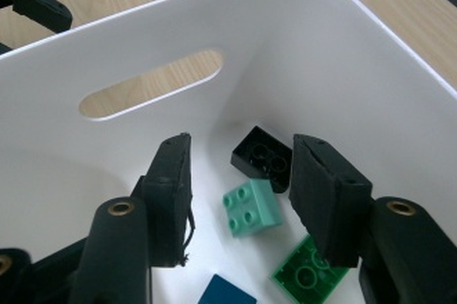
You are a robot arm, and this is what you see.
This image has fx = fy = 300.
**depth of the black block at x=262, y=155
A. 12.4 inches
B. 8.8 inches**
B

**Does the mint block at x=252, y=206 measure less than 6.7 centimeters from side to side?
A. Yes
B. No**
A

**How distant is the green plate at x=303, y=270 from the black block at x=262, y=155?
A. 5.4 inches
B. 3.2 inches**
B

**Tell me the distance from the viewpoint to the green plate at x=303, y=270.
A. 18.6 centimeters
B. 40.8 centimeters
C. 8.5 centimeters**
A

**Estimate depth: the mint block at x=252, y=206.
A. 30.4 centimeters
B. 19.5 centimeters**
B

